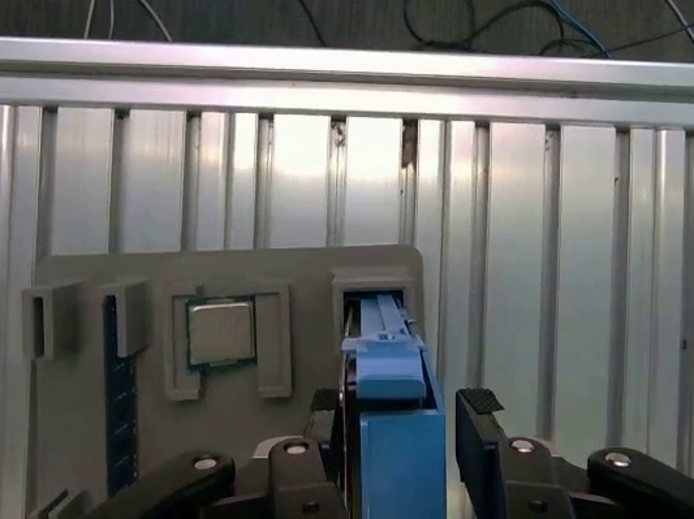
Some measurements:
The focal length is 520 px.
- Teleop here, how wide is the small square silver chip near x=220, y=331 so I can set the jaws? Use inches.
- 1.3 in.
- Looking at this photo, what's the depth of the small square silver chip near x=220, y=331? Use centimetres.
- 26.5 cm.
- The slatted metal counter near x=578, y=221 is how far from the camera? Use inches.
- 11.4 in.
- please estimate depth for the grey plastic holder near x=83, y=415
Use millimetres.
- 273 mm.
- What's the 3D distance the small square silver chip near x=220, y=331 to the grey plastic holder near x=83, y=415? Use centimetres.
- 9.0 cm.
